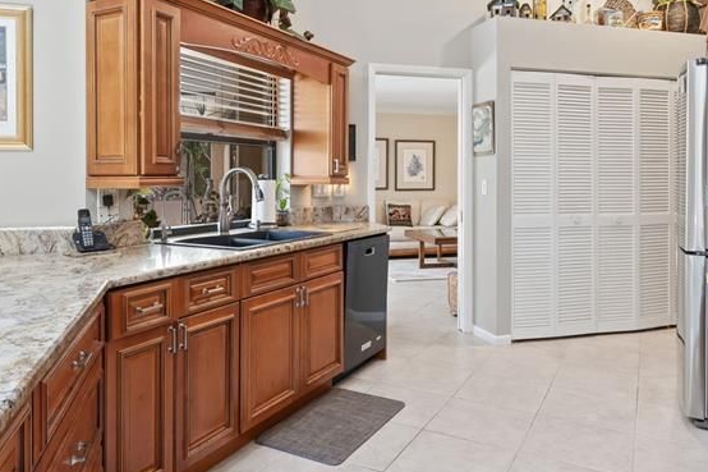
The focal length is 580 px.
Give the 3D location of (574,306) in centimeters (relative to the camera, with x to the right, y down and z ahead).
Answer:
(164, 51, 441)

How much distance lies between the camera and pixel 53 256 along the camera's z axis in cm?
246

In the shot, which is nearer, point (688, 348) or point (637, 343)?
point (688, 348)

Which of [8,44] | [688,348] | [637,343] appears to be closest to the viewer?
[8,44]

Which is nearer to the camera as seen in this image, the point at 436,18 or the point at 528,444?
the point at 528,444

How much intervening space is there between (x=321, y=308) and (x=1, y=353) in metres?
2.10

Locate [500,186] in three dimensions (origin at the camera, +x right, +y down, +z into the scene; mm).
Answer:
(1049, -371, 4157)

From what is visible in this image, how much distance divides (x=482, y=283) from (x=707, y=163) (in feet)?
6.40

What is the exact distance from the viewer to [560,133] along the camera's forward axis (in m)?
4.24

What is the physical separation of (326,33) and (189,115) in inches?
60.1

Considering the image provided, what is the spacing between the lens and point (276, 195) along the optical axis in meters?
3.68

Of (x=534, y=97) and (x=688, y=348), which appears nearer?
(x=688, y=348)

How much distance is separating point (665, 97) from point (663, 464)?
9.71 ft

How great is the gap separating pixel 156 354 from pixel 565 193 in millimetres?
3231

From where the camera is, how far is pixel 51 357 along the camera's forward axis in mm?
1264

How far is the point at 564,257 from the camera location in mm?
4355

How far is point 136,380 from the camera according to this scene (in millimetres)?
2061

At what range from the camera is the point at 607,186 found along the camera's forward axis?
4382 mm

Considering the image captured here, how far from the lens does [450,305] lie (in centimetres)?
515

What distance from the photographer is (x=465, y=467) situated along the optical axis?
2.56 meters

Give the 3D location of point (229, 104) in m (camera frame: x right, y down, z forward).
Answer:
(-0.74, -0.79, 3.39)

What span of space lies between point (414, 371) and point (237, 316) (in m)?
1.56

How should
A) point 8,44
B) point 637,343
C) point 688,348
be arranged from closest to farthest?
1. point 8,44
2. point 688,348
3. point 637,343
